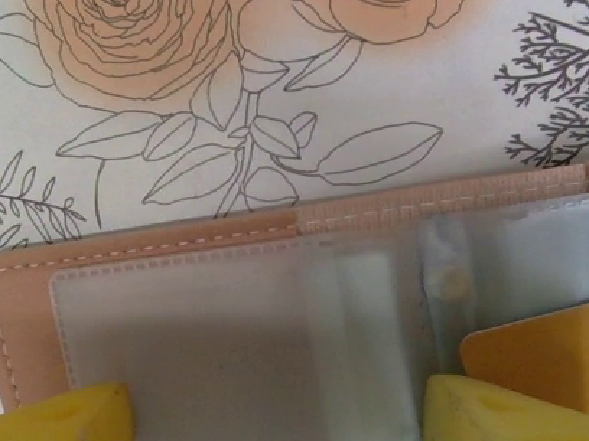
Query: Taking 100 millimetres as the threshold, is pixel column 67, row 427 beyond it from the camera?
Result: No
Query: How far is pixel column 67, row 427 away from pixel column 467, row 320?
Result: 61 millimetres
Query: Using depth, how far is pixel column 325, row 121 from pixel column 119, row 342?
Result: 52 millimetres
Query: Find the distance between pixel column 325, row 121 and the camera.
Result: 91 millimetres
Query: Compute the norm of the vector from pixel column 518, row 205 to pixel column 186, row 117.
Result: 55 millimetres
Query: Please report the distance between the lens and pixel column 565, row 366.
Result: 87 millimetres
